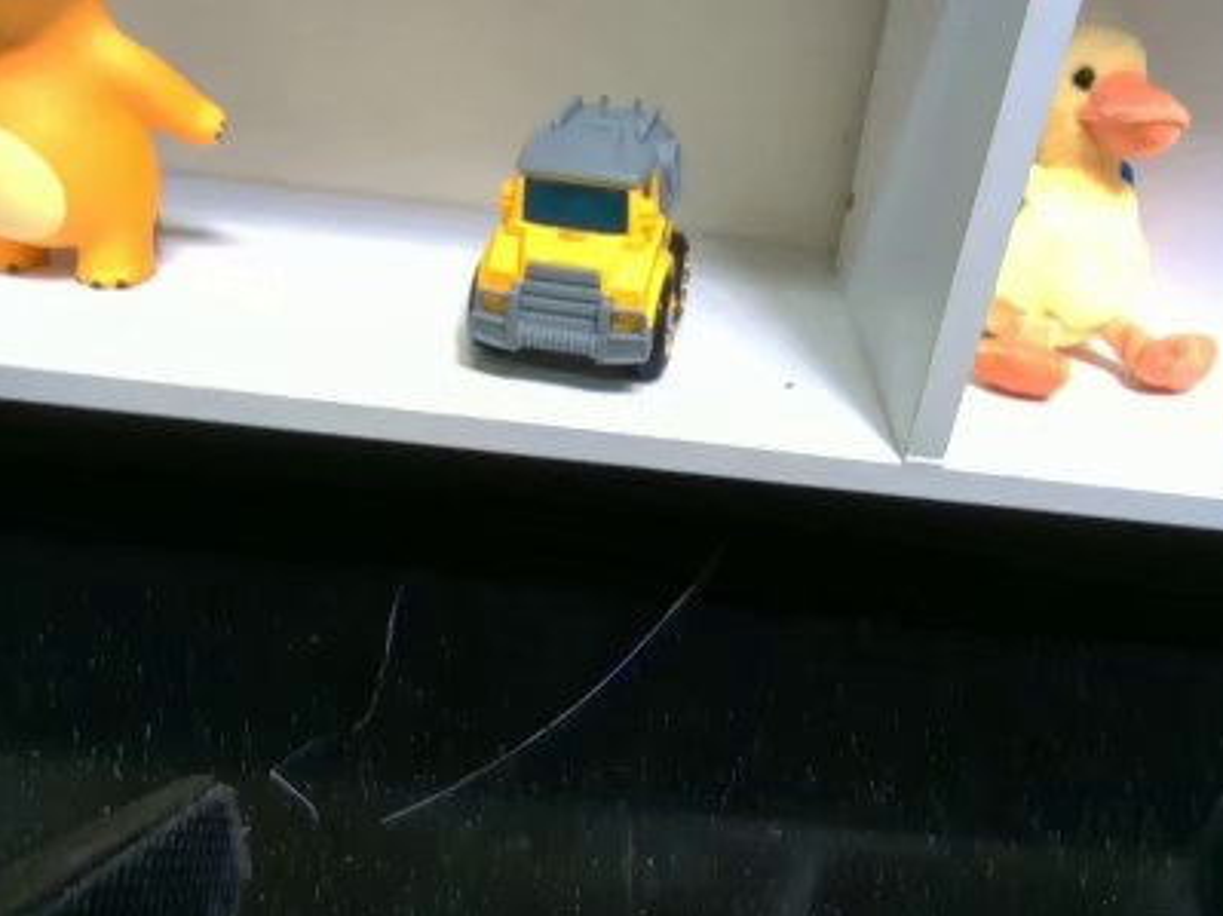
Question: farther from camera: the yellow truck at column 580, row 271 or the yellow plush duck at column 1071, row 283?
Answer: the yellow plush duck

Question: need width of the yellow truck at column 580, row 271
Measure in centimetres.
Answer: roughly 6.0 centimetres

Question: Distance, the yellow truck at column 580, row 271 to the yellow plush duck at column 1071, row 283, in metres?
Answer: roughly 0.175 metres

